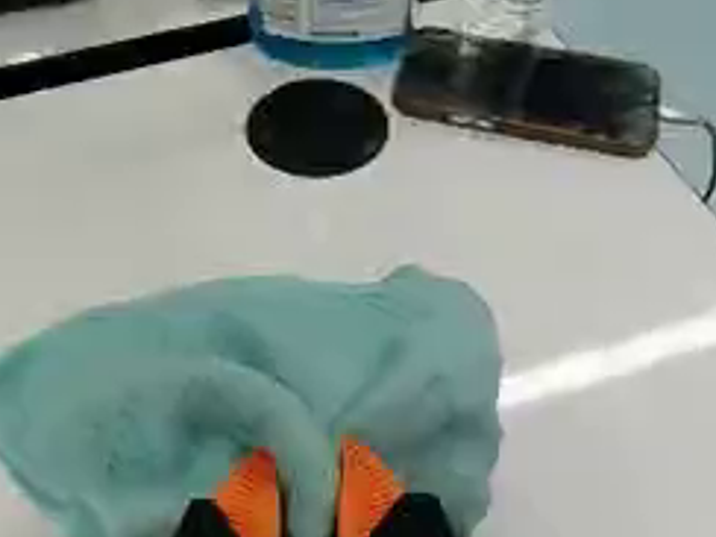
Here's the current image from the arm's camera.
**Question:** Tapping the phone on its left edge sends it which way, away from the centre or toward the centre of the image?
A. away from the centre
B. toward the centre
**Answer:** A. away from the centre

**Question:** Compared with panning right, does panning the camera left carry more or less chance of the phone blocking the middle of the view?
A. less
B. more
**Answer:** A. less

